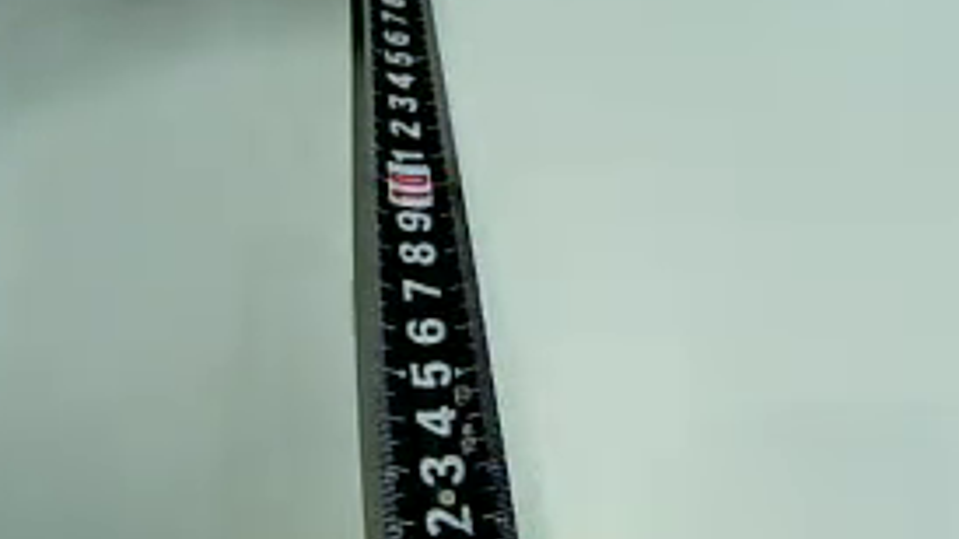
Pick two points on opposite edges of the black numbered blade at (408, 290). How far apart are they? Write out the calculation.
Actual span ~ 2.2 cm
Edge pixels: (365, 297), (472, 282)
Span in pixels = sqrt((472 - 365)**2 + (297 - 282)**2) = 108 px
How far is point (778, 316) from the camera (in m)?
0.169
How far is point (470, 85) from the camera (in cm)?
21.6
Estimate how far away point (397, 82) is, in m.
0.197
